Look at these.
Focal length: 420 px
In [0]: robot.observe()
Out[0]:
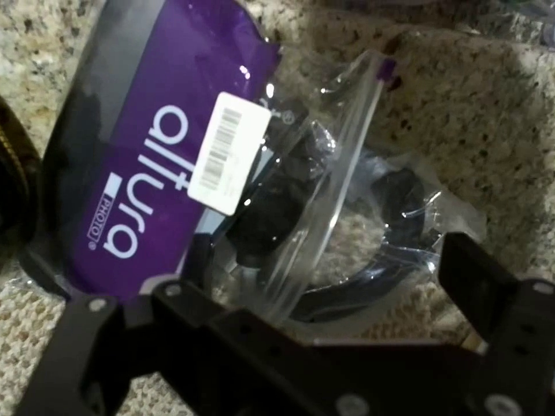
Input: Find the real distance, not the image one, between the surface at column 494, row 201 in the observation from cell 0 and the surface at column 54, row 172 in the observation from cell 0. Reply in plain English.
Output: About 31 cm, straight-line.
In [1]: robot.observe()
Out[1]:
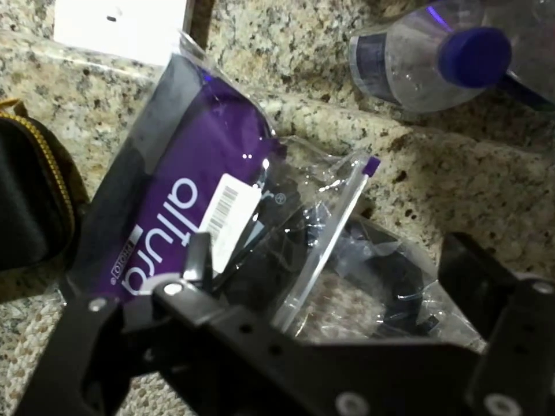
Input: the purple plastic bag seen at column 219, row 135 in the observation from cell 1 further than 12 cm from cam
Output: Yes.
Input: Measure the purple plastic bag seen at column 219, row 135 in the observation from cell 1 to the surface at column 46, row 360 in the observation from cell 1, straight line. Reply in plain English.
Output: I'd say 16 cm.
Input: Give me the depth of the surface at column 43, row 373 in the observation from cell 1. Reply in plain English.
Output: That's 8 cm.
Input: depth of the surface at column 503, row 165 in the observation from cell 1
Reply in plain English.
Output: Looks like 31 cm.
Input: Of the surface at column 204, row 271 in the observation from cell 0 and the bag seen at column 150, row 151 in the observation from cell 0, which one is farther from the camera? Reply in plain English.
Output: The bag seen at column 150, row 151 in the observation from cell 0 lies farther out.
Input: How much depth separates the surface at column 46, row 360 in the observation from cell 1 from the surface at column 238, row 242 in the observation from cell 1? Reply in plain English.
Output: 14 cm, approximately.
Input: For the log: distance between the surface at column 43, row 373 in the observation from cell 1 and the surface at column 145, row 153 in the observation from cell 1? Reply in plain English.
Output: ~19 cm
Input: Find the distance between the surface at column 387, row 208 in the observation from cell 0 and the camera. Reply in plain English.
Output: 29 cm.
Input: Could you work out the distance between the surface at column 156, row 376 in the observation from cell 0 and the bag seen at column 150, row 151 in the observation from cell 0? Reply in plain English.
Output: It's about 21 cm.
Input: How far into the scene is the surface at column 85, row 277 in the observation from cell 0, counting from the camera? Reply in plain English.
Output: It's roughly 22 cm from the lens.
